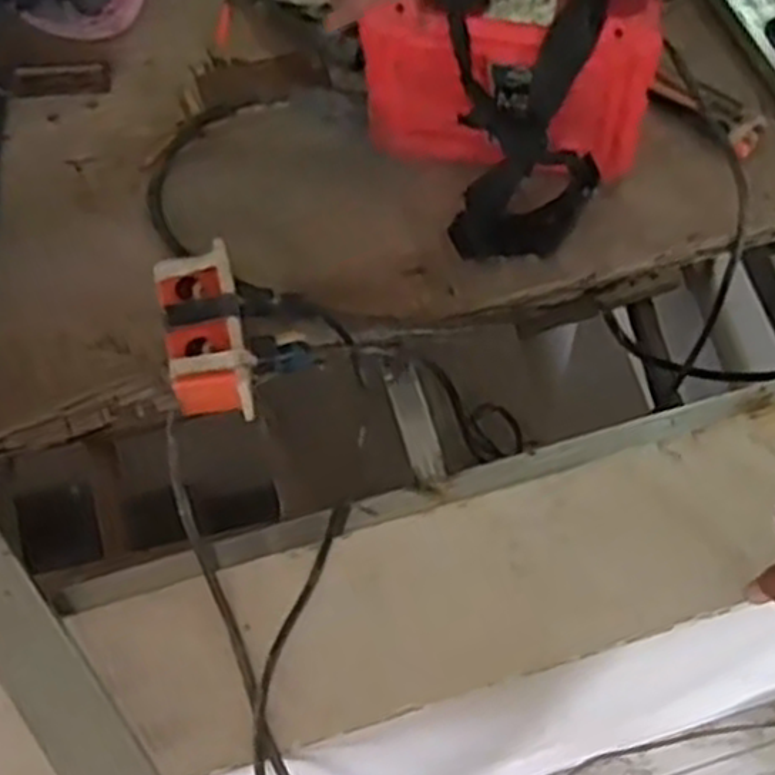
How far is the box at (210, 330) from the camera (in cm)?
72.9
